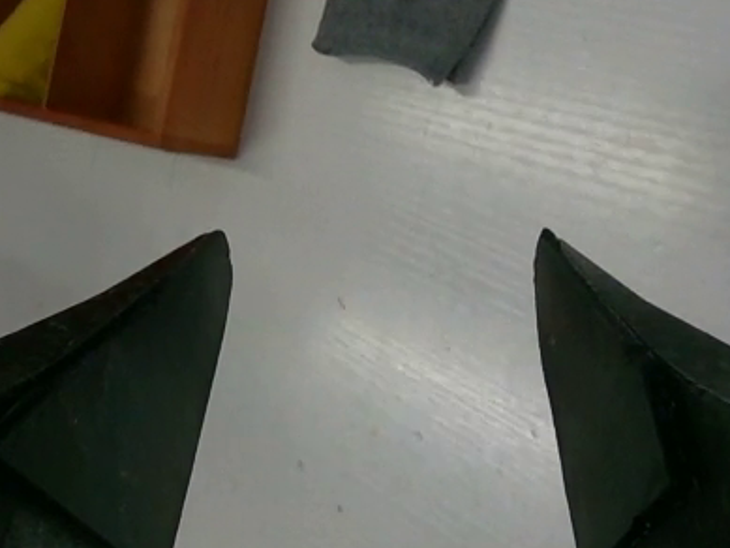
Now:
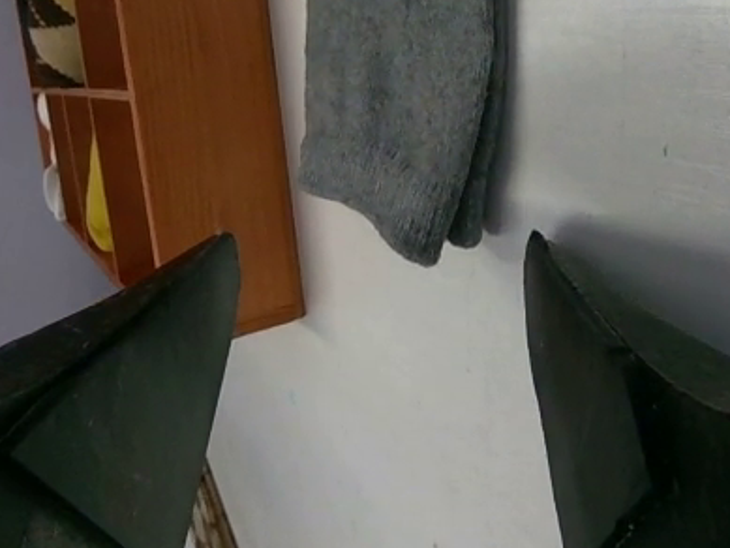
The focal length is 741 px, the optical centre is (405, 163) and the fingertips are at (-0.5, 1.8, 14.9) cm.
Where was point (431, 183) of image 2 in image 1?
[451, 41]
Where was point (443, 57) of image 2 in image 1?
out of view
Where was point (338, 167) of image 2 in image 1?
[365, 32]
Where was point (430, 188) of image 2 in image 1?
[451, 43]
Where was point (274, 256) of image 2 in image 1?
[228, 104]
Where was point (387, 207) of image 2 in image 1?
[412, 52]
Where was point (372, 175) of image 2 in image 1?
[398, 36]
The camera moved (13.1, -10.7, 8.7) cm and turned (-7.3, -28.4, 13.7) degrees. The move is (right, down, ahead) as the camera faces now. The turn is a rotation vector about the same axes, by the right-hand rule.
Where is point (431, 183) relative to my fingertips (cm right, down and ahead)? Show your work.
In image 1: (451, 41)
Lens distortion: small
With the camera's turn undone = (451, 41) rotated by (7.3, 28.4, -13.7) degrees = (820, -148)
Parallax in x = 820 - 431 = 389 px
Pixels from centre = 820 - 405 = 415 px
Depth = (focal length · move right - pixels from centre · move ahead) / parallax = (741 · 13.1 - 415 · 8.7) / 389 = (9707.1 - 3610.5) / 389 = 6096.6 / 389 = 15.7 cm
Right of the camera = (x - centre x) · depth / focal length = (431 - 405) · 15.7 / 741 = 0.6 cm
Down from the camera = (y - centre y) · depth / focal length = (183 - 163) · 15.7 / 741 = 0.4 cm
Offset = (right, down, depth) - fingertips = (0.6, 0.4, 15.7) - (-0.5, 1.8, 14.9) = (1.1, -1.4, 0.8) cm
Between the fingers? no
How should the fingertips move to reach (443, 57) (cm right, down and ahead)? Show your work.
In image 1: out of view, so can't triangulate
Estimated depth ≈ 15.7 cm
Right of the camera = (x - centre x) · depth / focal length = (443 - 405) · 15.7 / 741 = 0.8 cm
Down from the camera = (y - centre y) · depth / focal length = (57 - 163) · 15.7 / 741 = -2.2 cm
Offset = (right, down, depth) - fingertips = (0.8, -2.2, 15.7) - (-0.5, 1.8, 14.9) = (1.3, -4.0, 0.8) cm
Between the fingers? no
